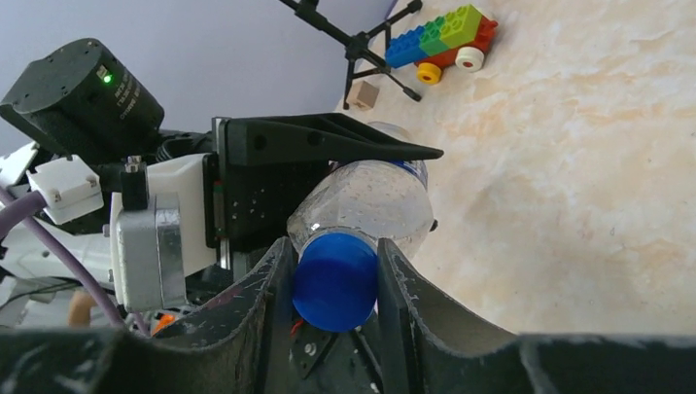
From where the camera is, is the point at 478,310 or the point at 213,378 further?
the point at 478,310

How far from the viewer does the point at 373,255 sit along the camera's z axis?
0.14 metres

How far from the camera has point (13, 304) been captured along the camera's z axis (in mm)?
691

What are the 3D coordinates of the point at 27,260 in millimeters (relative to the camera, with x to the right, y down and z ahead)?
(-332, 65, 433)

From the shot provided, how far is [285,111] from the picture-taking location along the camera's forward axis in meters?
0.74

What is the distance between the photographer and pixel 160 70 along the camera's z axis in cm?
65.2

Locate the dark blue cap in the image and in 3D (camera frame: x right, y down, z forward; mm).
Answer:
(335, 280), at (-4, 27, 138)

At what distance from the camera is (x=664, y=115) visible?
26.2 centimetres

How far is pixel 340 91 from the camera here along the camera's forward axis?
0.76 meters

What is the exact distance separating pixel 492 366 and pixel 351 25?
2.475 feet

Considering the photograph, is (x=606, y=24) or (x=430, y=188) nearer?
(x=606, y=24)

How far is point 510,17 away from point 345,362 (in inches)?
15.28

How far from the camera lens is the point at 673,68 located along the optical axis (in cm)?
26.8

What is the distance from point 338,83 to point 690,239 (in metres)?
0.61

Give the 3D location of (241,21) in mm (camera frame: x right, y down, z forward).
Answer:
(-170, -279, 663)

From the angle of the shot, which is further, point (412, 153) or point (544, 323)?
point (544, 323)

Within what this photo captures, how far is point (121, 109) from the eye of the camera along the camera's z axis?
231 mm

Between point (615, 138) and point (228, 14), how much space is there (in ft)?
1.90
